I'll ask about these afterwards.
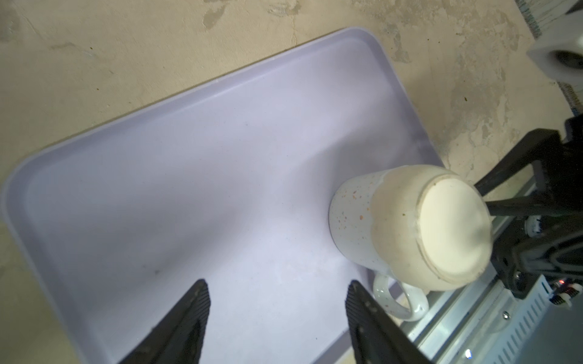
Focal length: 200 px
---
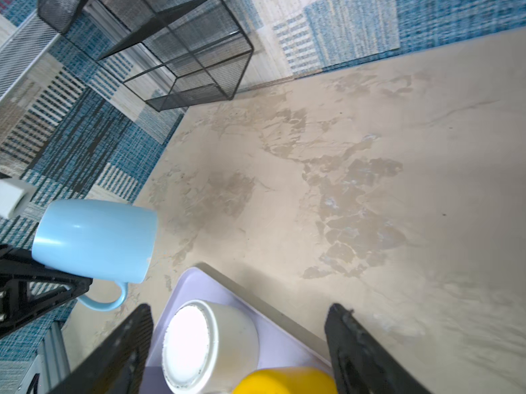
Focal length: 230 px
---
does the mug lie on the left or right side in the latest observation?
left

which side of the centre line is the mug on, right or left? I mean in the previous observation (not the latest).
right

